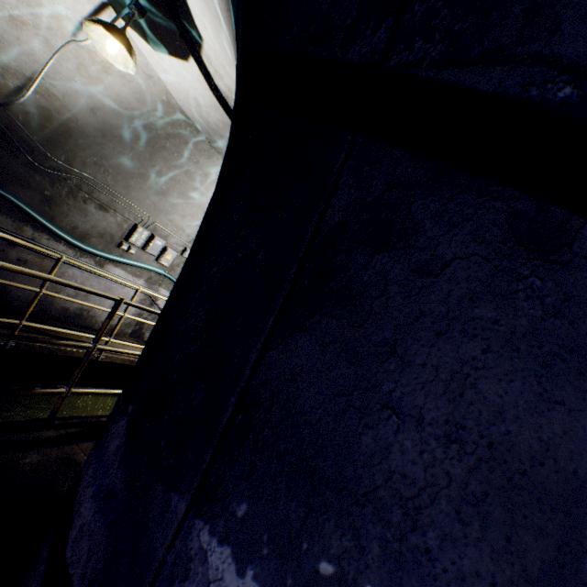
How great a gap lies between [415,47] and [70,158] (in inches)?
222

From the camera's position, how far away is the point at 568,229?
465mm

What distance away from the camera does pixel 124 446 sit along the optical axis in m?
0.71

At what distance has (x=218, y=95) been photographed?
351 cm

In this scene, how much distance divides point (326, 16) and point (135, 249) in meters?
6.20

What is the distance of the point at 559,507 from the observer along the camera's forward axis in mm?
439

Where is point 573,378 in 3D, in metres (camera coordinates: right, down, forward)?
(0.43, 0.13, 0.45)

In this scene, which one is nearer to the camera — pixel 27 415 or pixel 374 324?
pixel 374 324

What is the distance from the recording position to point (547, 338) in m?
0.46

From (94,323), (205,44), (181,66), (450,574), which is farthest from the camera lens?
(94,323)

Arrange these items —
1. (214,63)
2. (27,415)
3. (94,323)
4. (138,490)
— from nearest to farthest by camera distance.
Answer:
(138,490)
(214,63)
(27,415)
(94,323)

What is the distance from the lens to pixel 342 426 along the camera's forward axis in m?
0.49

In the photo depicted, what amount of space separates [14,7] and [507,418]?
5165mm

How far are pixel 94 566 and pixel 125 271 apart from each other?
633 centimetres

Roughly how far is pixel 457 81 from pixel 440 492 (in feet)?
2.28

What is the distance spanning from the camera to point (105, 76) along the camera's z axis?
3.78m

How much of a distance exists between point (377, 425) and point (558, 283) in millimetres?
362

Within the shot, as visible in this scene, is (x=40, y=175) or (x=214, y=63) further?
(x=40, y=175)

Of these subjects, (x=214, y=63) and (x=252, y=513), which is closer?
(x=252, y=513)

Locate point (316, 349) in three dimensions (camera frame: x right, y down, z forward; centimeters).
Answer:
(4, 10, 54)

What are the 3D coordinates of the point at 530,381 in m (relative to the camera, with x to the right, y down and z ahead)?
(0.37, 0.14, 0.46)

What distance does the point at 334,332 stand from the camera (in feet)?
1.77

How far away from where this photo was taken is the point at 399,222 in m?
0.53
